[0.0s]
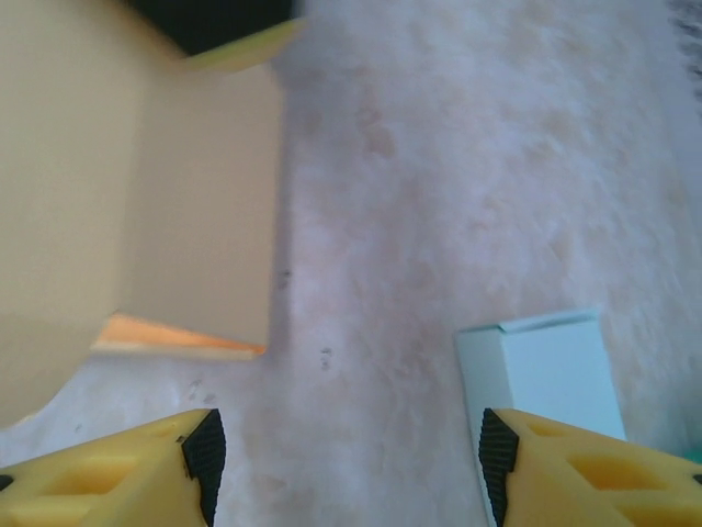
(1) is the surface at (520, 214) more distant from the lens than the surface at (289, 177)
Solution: Yes
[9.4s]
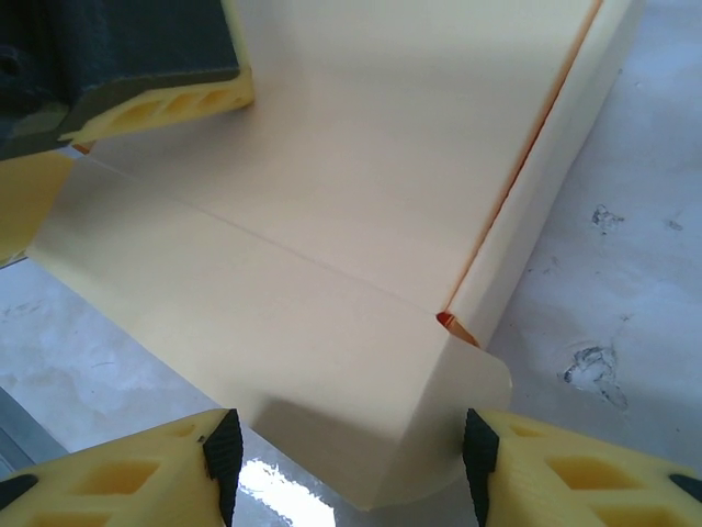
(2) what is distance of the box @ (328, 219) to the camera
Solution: Around 4.0 inches
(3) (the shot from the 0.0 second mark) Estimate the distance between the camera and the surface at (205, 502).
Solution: Around 3.3 inches
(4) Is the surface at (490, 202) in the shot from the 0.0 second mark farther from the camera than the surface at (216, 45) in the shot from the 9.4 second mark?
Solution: Yes
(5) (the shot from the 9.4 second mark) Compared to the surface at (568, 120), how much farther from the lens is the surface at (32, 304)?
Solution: Around 4.0 inches
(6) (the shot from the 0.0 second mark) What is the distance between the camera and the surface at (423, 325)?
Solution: Around 11.7 inches
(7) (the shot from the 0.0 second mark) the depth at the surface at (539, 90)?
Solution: Around 16.4 inches
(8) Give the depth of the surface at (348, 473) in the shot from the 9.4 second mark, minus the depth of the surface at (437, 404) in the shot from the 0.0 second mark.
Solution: -8.0 inches
